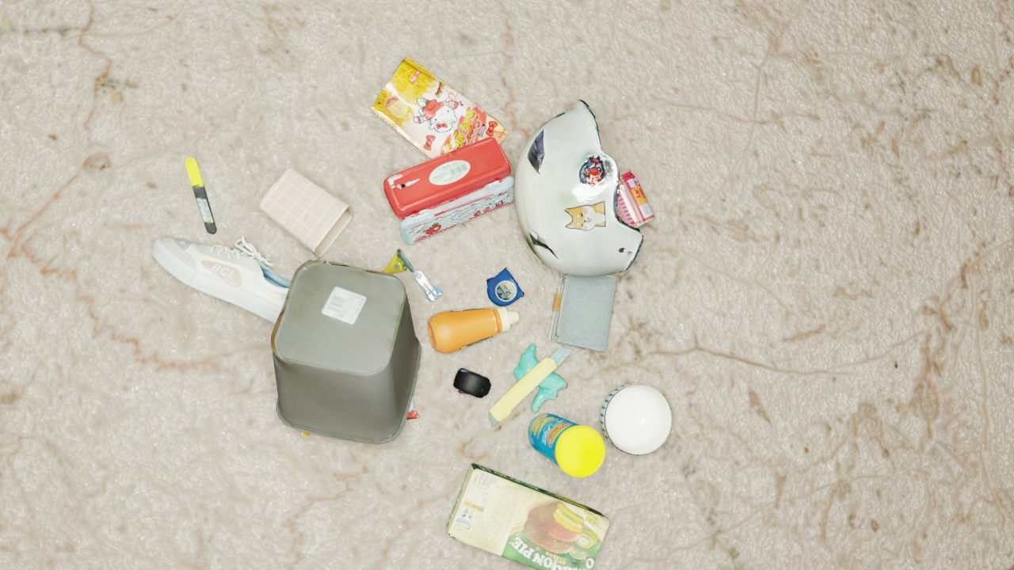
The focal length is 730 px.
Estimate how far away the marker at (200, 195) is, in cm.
114.0
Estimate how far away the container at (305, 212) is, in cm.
112.9
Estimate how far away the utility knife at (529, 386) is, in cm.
117.6
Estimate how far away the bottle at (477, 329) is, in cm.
117.5
